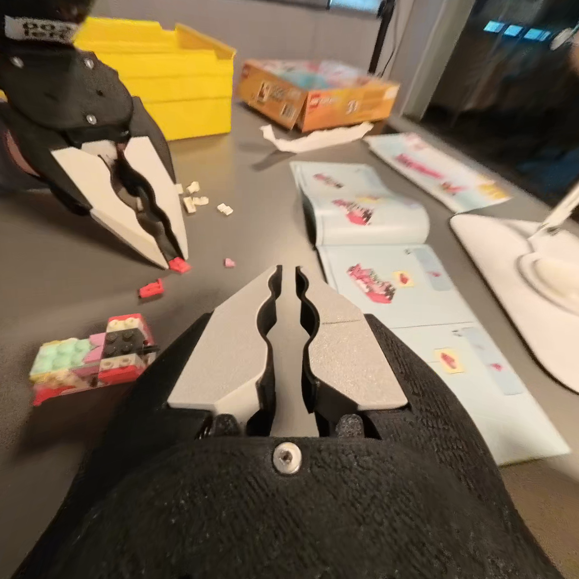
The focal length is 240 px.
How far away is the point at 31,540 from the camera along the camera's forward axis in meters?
0.109

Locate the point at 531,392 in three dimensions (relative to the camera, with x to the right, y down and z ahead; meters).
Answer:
(0.178, 0.076, 0.178)

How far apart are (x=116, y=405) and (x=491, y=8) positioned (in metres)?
4.243

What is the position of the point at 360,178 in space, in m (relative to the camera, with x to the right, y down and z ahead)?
(0.105, -0.164, 0.360)

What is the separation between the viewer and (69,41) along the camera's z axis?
0.165m

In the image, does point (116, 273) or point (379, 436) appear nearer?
point (379, 436)

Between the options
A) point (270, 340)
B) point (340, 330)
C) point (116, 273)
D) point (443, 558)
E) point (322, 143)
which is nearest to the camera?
point (443, 558)

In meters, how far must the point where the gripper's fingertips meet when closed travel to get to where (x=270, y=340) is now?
0.061

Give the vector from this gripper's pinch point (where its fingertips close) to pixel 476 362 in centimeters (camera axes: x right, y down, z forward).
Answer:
(14.5, 7.0, 3.4)

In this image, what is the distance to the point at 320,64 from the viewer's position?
20.91 inches

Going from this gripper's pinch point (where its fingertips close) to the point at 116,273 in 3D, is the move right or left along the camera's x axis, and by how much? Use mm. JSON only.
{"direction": "left", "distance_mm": 146}

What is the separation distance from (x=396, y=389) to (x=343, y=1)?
3.666 metres

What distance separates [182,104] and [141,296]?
308 mm

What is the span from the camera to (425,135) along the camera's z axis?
1.676ft

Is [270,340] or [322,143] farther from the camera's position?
[322,143]

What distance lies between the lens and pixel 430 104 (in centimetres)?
312.9

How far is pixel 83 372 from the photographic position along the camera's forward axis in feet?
0.435

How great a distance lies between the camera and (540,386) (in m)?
0.182

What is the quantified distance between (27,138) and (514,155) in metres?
3.747

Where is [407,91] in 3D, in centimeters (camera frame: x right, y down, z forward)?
(134.6, -224.9, 276.3)

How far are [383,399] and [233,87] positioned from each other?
317.4 cm

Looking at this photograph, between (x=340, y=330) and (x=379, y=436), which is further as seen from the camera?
(x=340, y=330)

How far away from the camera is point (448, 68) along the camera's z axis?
2.818 metres

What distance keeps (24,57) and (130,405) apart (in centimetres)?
23.6

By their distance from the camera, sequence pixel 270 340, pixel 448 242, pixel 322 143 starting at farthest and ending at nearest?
pixel 322 143 > pixel 448 242 > pixel 270 340

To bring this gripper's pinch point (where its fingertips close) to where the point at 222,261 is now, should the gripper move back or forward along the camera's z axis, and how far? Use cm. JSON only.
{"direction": "forward", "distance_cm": 7.4}

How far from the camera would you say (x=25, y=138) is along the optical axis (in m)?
0.155
